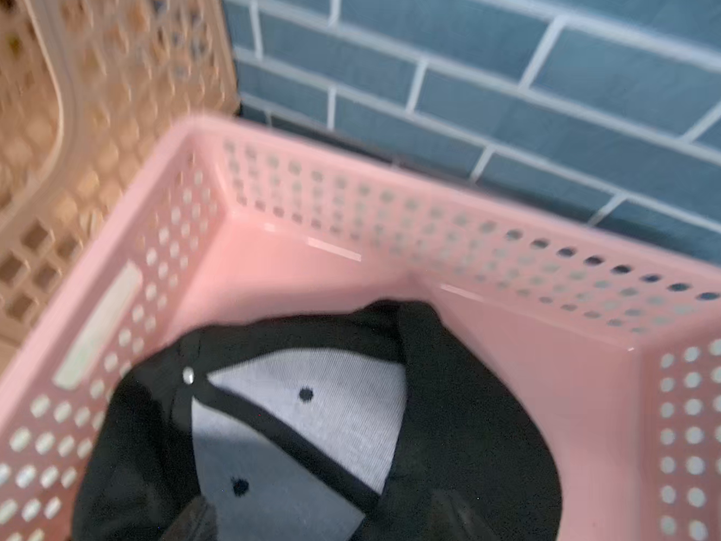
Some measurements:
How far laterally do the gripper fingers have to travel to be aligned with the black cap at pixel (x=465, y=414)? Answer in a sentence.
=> The sideways correction needed to align the end effector with the black cap at pixel (x=465, y=414) is 0.087 meters right.
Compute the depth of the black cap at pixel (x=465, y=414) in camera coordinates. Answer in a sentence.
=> Measured from the camera, the black cap at pixel (x=465, y=414) is 0.215 meters away.
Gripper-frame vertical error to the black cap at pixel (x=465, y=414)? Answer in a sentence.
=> The up/down offset of the black cap at pixel (x=465, y=414) from the tool axis, in the tool frame, is 0.064 meters down.
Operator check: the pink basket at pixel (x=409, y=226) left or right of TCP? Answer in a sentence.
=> Relative to the gripper, the pink basket at pixel (x=409, y=226) is on the right.
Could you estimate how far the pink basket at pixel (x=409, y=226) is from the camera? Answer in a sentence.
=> Measured from the camera, the pink basket at pixel (x=409, y=226) is 0.249 meters away.
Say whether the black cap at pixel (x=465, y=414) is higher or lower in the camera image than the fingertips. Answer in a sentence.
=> The black cap at pixel (x=465, y=414) is higher in the camera image.
